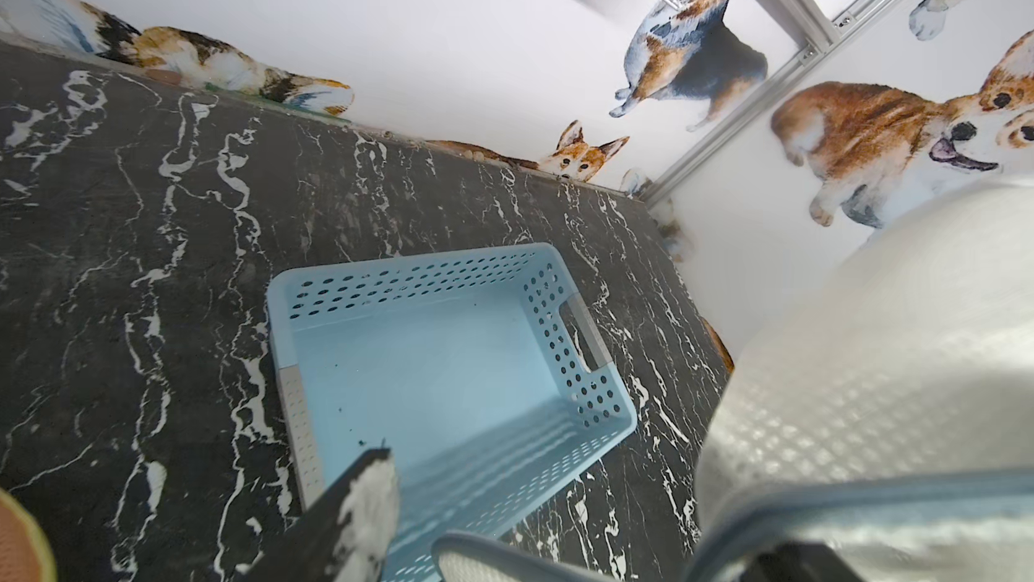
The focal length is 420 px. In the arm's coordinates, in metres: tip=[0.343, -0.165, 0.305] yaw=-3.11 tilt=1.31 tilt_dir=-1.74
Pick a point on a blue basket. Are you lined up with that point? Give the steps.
Blue basket: pixel (426, 353)
Spot straight below the gripper: (450, 518)
Gap right in the picture ≈ 0.061 m, ignoring height (the point only appears left of the landing spot because of the viewpoint)
Gap up in the picture ≈ 0.180 m
Picture right, in the arm's axes = (cos(yaw), sin(yaw)) = (cos(-3.11), sin(-3.11)) = (-1.000, -0.032)
Picture up, in the arm's axes = (-sin(yaw), cos(yaw)) = (0.032, -1.000)
Move = gap right × picture right + gap up × picture up = 0.061 × (-1.000, -0.032) + 0.180 × (0.032, -1.000) = (-0.055, -0.182) m
Target = tip + move = (0.343, -0.165) + (-0.055, -0.182) = (0.288, -0.347) m
Distance to move = √((-0.055)² + (-0.182)²) = 0.190 m
Lined up (within 0.02 m)? 0.190 ≥ 0.02, so no
